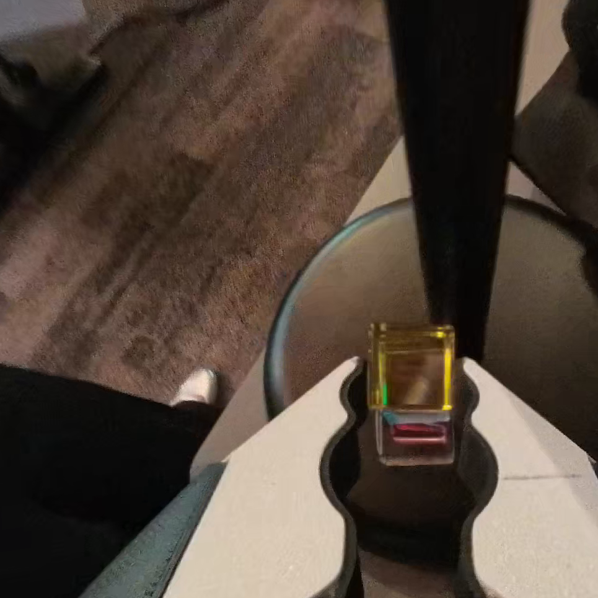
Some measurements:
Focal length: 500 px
what depth is point (160, 162) at
[metres] Digits only.
1.42

Compute the norm of the vector from point (199, 360) to point (272, 487). [metres] Digits only.
1.10

Find the distance between point (292, 82) and the camera. [metres] Digits only.
1.43

Guess how far point (502, 388) is from the lens. [metres] Digits only.
0.11

